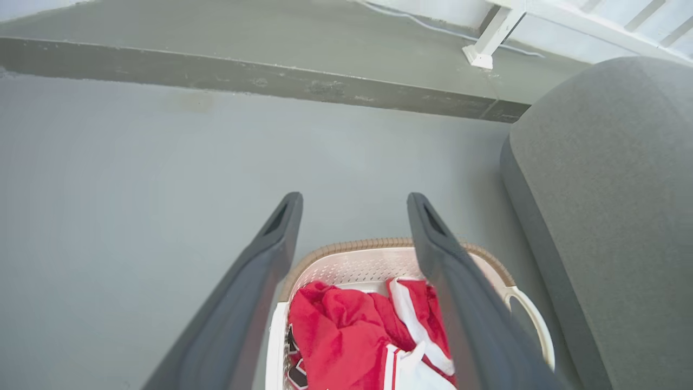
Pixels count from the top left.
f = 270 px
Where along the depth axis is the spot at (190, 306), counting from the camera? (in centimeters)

Close to 33.1 cm.

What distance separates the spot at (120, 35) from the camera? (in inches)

About 16.0 in.

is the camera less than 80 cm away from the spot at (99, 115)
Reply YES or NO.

YES

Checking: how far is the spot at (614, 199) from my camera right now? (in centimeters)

Somewhere near 30.7 cm.

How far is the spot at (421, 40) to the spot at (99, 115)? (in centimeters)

The distance is about 65.9 cm.

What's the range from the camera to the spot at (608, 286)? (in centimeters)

About 31.2 cm.

